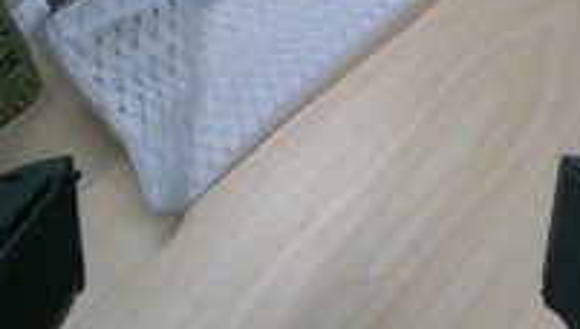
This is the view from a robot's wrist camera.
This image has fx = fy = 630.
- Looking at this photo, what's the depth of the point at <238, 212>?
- 18.2 centimeters.
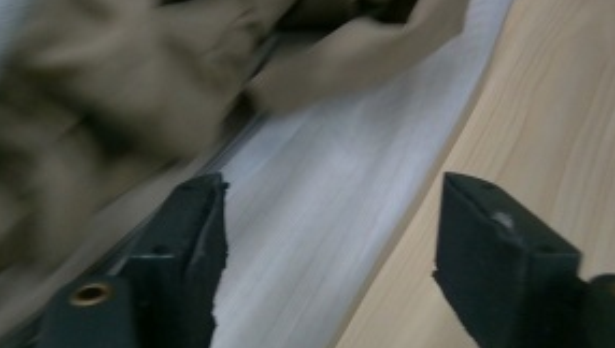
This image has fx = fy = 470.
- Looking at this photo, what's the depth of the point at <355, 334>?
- 14.8 centimeters.
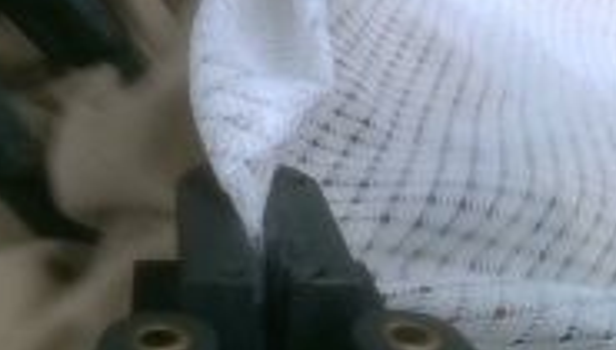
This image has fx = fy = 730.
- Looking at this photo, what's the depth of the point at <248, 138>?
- 10.3 centimeters.
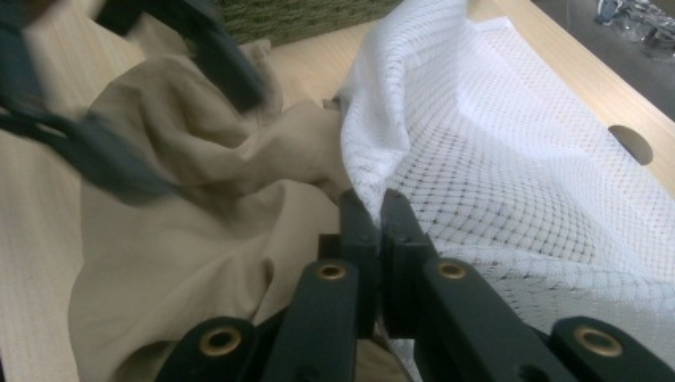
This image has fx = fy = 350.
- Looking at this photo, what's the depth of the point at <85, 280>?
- 18.2 centimeters.
